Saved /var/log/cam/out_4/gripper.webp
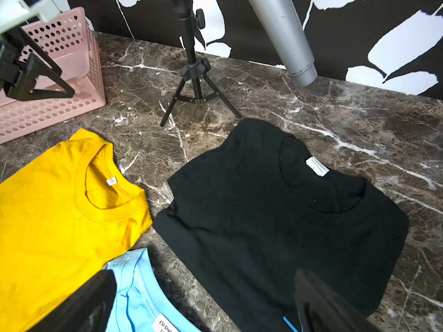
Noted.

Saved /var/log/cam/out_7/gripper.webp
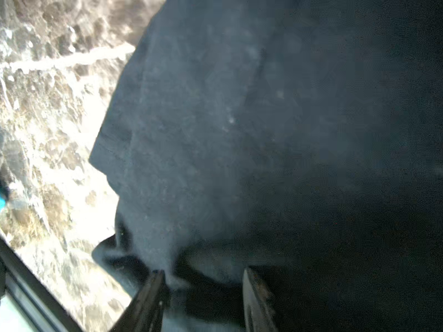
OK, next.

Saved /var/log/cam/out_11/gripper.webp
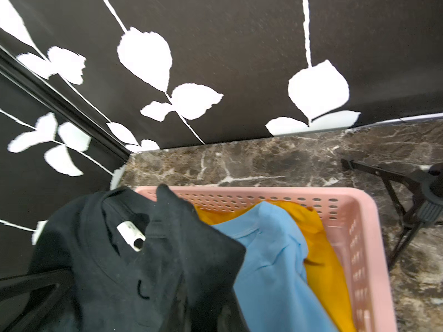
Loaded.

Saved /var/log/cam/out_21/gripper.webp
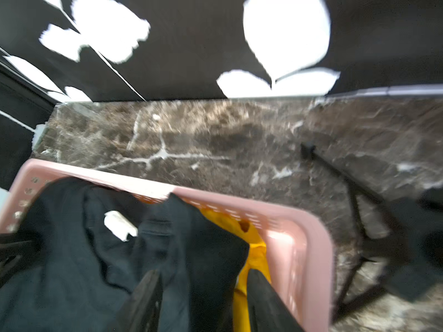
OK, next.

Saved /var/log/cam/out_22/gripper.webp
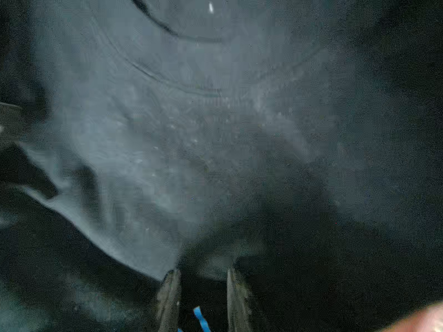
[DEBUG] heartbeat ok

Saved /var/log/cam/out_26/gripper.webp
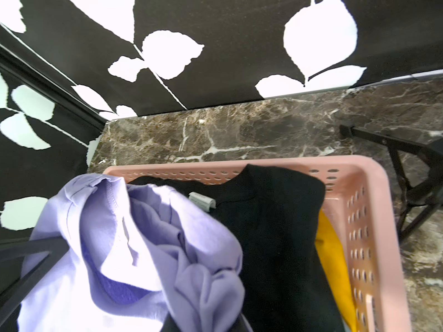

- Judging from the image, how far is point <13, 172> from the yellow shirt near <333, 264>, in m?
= 0.574
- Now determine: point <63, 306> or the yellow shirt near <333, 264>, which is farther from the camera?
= yellow shirt near <333, 264>
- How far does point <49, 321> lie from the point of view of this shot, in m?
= 0.130
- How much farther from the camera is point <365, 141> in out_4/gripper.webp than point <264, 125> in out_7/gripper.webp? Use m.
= 0.265
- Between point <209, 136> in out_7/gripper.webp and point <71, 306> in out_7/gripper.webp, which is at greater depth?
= point <71, 306> in out_7/gripper.webp
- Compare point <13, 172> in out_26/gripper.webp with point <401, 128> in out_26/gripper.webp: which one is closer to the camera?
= point <401, 128> in out_26/gripper.webp
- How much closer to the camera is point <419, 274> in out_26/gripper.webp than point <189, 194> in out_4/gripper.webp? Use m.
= 0.118
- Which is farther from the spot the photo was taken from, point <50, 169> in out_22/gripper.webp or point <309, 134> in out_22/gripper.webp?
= point <50, 169> in out_22/gripper.webp
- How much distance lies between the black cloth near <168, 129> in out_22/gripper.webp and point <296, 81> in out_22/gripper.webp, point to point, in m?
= 0.063
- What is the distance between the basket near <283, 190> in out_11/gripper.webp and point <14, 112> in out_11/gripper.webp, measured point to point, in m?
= 0.549
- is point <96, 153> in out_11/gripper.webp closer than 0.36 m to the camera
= No.
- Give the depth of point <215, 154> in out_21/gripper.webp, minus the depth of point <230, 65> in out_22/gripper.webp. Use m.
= 0.157
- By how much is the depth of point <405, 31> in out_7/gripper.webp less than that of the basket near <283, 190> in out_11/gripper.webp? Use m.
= 0.156
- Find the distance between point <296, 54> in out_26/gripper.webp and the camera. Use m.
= 0.261
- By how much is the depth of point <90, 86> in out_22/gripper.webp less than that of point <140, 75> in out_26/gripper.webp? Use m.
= 0.240
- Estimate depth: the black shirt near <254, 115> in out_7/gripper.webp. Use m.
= 0.087
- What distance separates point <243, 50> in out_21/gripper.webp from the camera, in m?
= 0.217
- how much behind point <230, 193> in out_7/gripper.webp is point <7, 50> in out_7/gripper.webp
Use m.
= 0.059
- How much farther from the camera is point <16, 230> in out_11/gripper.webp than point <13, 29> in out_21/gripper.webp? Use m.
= 0.091
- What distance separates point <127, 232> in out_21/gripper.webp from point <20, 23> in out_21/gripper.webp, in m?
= 0.337
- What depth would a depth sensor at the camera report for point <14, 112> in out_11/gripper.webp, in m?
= 0.353
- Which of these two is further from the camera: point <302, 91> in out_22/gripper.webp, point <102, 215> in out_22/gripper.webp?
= point <102, 215> in out_22/gripper.webp
